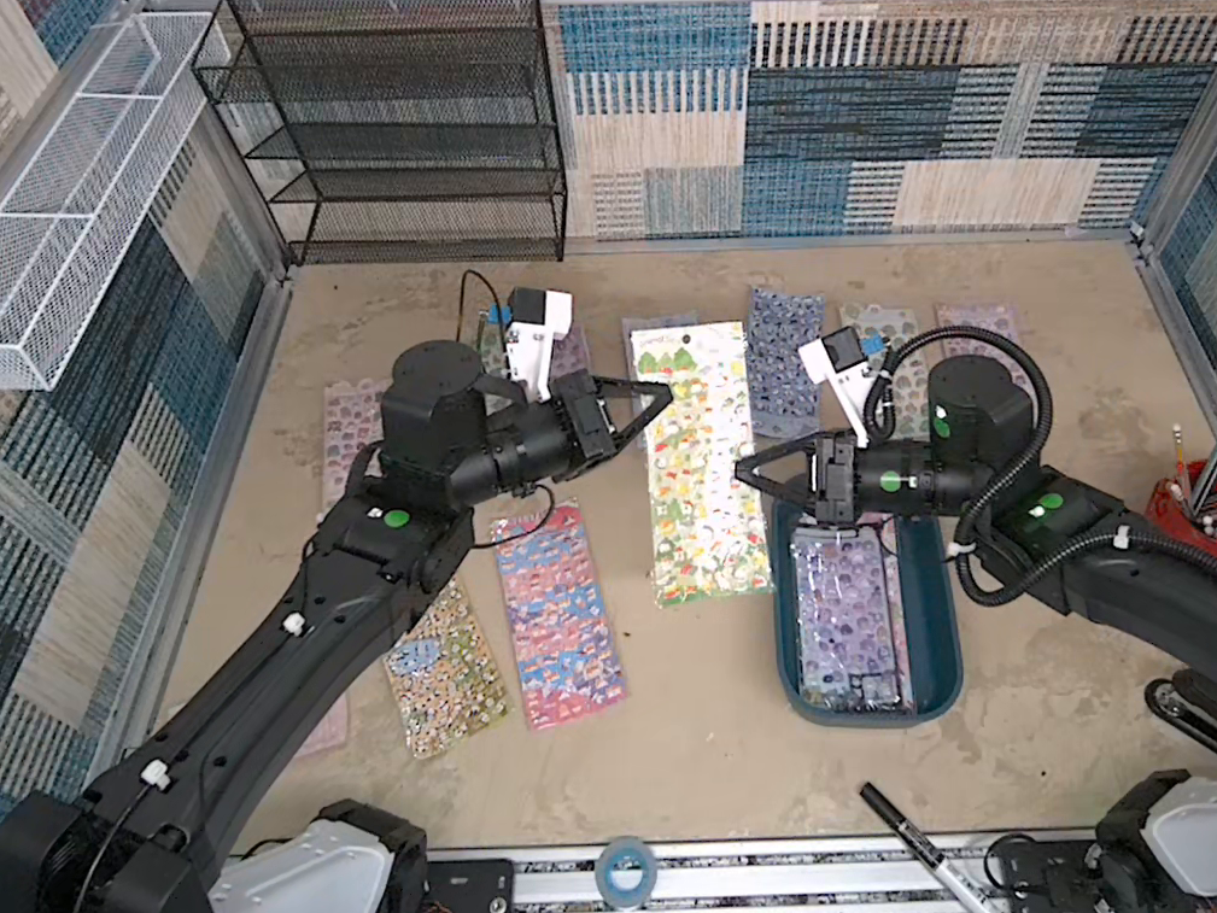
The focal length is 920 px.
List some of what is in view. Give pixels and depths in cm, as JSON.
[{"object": "black wire mesh shelf", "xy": [373, 122], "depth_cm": 112.0}, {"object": "blue tape roll", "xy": [618, 895], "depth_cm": 75.3}]
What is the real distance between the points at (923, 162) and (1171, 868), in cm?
81.5
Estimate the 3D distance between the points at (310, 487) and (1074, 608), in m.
0.779
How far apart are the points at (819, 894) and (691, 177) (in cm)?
80.4
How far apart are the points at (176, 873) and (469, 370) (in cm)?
29.9
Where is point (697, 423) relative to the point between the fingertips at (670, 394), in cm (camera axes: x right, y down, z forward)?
2.2, 2.5, 1.4
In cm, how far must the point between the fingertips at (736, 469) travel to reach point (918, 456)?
14.7
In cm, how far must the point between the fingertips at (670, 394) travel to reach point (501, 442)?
14.9
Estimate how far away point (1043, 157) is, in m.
1.177
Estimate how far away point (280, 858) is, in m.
0.572
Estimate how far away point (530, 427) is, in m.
0.656
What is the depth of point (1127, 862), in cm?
66.0
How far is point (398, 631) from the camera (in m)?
0.556
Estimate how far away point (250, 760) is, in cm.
45.0
